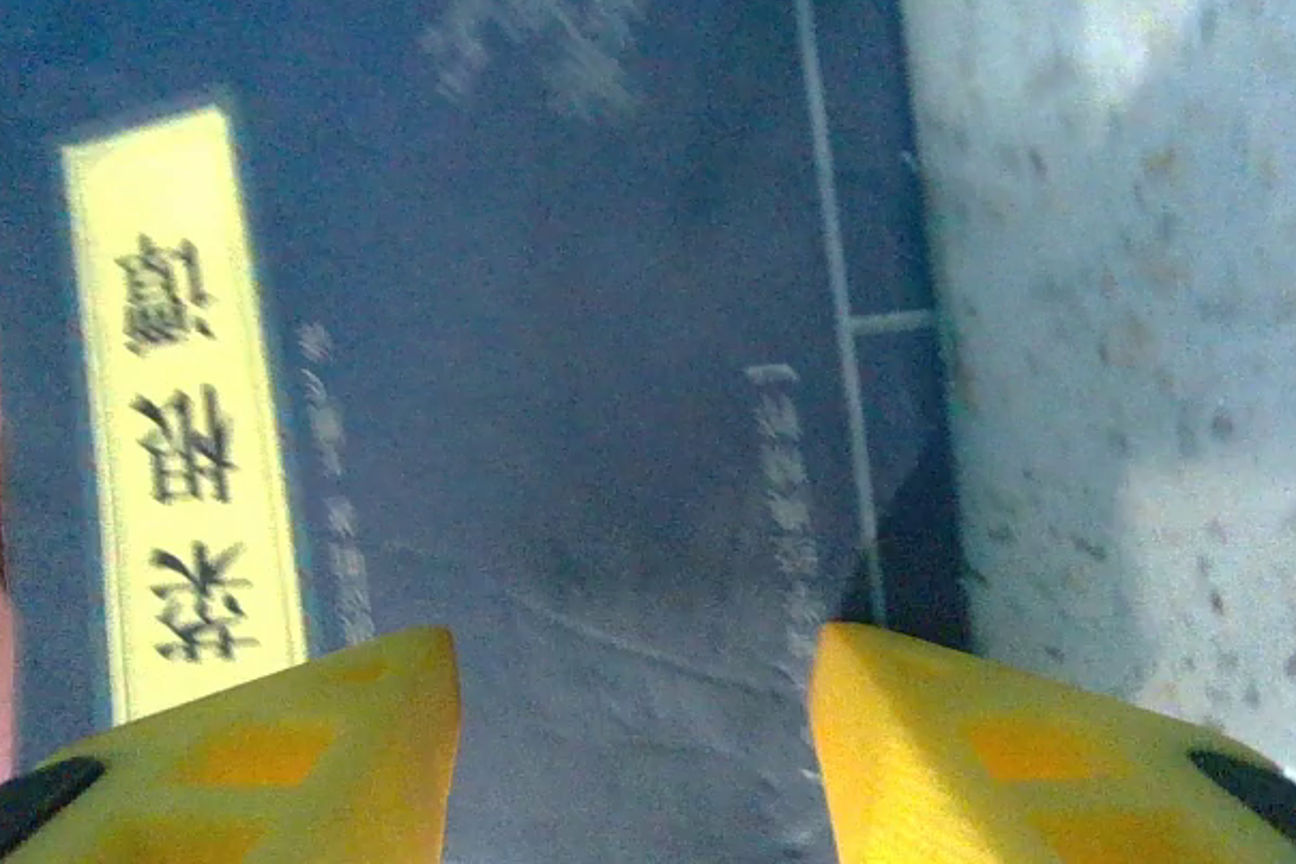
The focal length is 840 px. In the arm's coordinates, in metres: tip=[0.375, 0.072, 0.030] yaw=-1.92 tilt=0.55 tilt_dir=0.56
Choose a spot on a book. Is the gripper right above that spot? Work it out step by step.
Book: pixel (535, 264)
Going straight down, the gripper lands at: (666, 637)
Offset right in the picture ~ -0.017 m
Offset up in the picture ~ 0.045 m
Picture right, in the arm's axes = (cos(yaw), sin(yaw)) = (cos(-1.92), sin(-1.92)) = (-0.342, -0.940)
Picture up, in the arm's axes = (-sin(yaw), cos(yaw)) = (0.940, -0.342)
Move = offset right * picture right + offset up * picture up = -0.017 * (-0.342, -0.940) + 0.045 * (0.940, -0.342) = (0.048, 0.001) m
New position = tip + move = (0.375, 0.072) + (0.048, 0.001) = (0.423, 0.073) m
Length of the move = sqrt(0.048**2 + 0.001**2) = 0.048 m
Lined up (within 0.02 m)? 0.048 >= 0.02, so no
